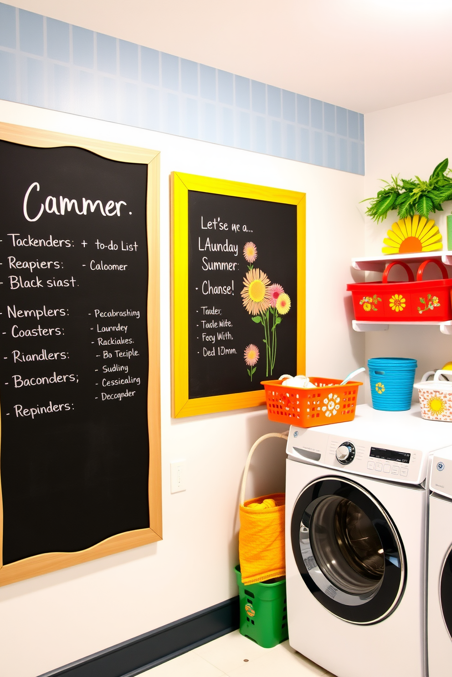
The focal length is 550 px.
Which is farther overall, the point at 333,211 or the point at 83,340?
the point at 333,211

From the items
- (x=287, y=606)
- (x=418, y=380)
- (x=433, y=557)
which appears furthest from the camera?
(x=418, y=380)

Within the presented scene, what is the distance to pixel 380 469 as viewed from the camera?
1958mm

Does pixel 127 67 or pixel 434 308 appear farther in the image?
pixel 434 308

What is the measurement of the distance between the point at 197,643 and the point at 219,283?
5.16ft

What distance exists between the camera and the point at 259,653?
92.0 inches

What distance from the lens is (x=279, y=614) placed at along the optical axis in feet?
7.82

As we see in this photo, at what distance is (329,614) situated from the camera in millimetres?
2139

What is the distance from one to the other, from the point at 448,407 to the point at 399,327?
29.4 inches

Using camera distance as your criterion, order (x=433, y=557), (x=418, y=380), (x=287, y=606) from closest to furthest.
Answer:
(x=433, y=557) < (x=287, y=606) < (x=418, y=380)

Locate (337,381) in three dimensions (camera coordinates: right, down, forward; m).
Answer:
(0.50, 0.19, 2.48)

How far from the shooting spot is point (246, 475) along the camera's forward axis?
247cm

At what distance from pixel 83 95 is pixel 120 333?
2.90 ft

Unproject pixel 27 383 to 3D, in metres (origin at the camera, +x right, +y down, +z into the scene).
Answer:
(-0.69, 0.16, 1.91)

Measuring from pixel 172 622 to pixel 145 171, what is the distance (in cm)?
187

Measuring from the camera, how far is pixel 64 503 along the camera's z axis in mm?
2004

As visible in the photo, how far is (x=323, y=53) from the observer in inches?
87.7

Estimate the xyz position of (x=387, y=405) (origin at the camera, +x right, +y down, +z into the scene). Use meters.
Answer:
(0.75, 0.31, 2.57)

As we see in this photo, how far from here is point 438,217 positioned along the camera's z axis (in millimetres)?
2742

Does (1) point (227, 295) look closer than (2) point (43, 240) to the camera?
No

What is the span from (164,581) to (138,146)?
178cm

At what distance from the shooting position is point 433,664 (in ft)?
5.98

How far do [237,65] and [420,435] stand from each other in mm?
1696
